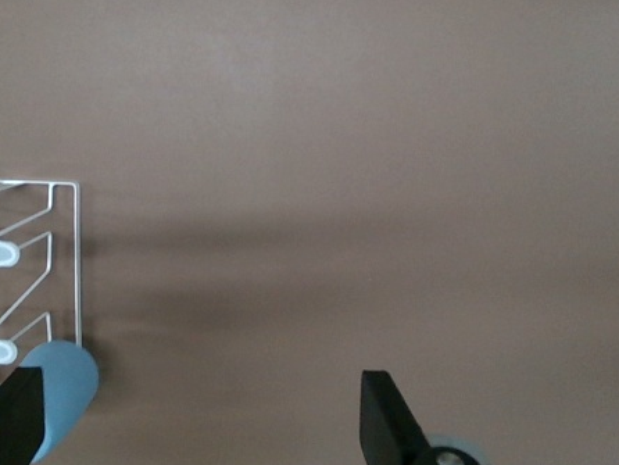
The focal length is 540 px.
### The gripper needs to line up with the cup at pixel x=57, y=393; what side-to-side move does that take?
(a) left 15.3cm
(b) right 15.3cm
a

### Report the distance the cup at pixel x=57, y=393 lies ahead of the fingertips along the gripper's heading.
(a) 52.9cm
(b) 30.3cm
b

